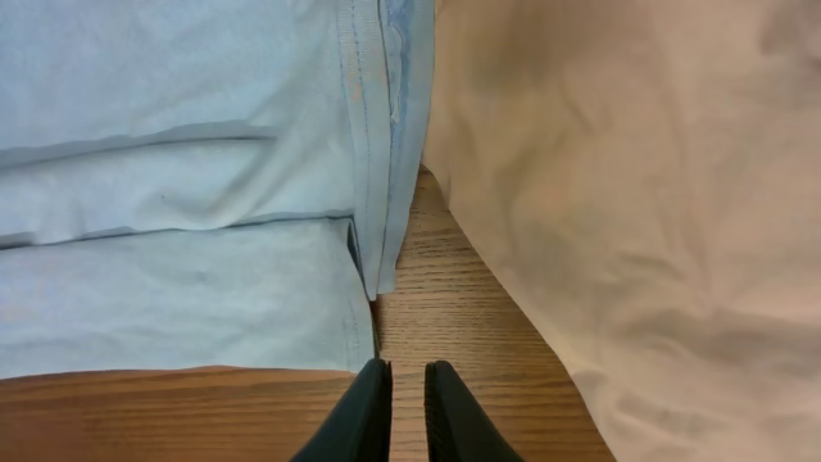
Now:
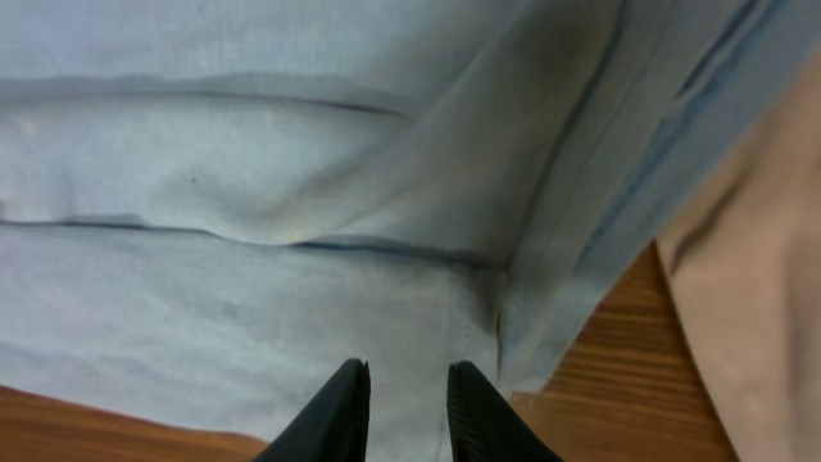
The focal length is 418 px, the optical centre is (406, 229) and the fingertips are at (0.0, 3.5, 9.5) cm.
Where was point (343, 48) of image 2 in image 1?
[237, 104]
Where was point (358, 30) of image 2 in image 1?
[244, 93]
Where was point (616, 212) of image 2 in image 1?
[394, 174]
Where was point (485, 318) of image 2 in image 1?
[345, 248]
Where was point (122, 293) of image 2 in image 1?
[124, 277]
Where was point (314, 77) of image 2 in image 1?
[224, 123]
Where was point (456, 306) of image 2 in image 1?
[329, 244]
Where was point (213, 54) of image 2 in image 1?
[160, 118]
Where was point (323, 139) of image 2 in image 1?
[233, 159]
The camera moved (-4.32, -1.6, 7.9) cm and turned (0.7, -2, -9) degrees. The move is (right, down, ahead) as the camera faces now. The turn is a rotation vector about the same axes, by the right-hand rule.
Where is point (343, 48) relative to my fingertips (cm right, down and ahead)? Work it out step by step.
In image 1: (237, 104)
Lens distortion: small
Corrected for the turn = (237, 104) rotated by (-0.7, 2, 9) degrees = (275, 88)
Shift in x = 275 - 343 = -68 px
Pixels from centre = 275 - 406 = -131 px
Depth = (focal length * move right - pixels from centre * move ahead) / shift = (418 * (-4.32) - (-131) * 7.9) / (-68) = (-1805.76 - (-1034.9)) / (-68) = -770.86 / (-68) = 11.3 cm
Right of the camera = (x - centre x) * depth / focal length = (343 - 406) * 11.3 / 418 = -1.7 cm
Down from the camera = (y - centre y) * depth / focal length = (48 - 229) * 11.3 / 418 = -4.9 cm
From the fingertips = (right, down, depth) - fingertips = (-1.7, -4.9, 11.3) - (0.0, 3.5, 9.5) = (-1.7, -8.4, 1.8) cm
Between the fingers? no
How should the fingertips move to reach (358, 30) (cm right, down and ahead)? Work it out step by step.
In image 1: (244, 93)
Lens distortion: small
Corrected for the turn = (244, 93) rotated by (-0.7, 2, 9) degrees = (284, 78)
Shift in x = 284 - 358 = -74 px
Pixels from centre = 284 - 406 = -122 px
Depth = (focal length * move right - pixels from centre * move ahead) / shift = (418 * (-4.32) - (-122) * 7.9) / (-74) = (-1805.76 - (-963.8)) / (-74) = -841.96 / (-74) = 11.4 cm
Right of the camera = (x - centre x) * depth / focal length = (358 - 406) * 11.4 / 418 = -1.3 cm
Down from the camera = (y - centre y) * depth / focal length = (30 - 229) * 11.4 / 418 = -5.4 cm
From the fingertips = (right, down, depth) - fingertips = (-1.3, -5.4, 11.4) - (0.0, 3.5, 9.5) = (-1.3, -8.9, 1.9) cm
Between the fingers? no
